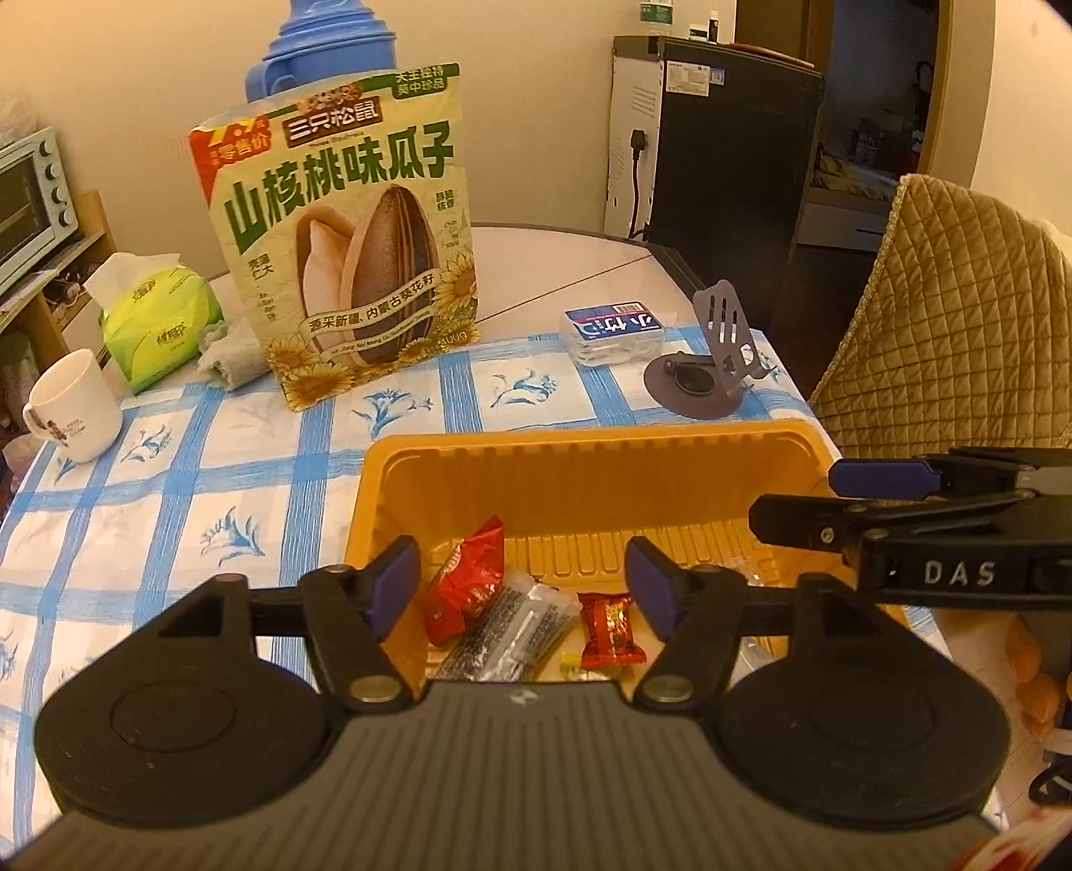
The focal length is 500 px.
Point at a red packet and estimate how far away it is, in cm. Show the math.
Position in the image: (467, 581)
Endpoints: (442, 565), (491, 597)
Size in the image = √((491 - 442)² + (597 - 565)²) = 59 px
Real size ≈ 3.0 cm
Depth = focal length · real size / size in the image = 500 · 3.0 / 59 = 25.4 cm
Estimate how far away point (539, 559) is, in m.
0.29
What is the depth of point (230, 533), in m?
0.30
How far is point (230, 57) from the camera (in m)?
0.68
